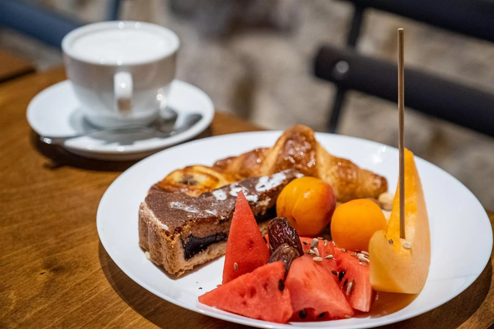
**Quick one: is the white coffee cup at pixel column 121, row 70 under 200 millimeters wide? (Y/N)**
Y.

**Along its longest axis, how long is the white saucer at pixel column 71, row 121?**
161 millimeters.

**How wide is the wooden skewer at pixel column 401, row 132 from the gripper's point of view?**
3 millimeters.

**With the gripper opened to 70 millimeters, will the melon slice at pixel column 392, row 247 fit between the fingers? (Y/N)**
Y.

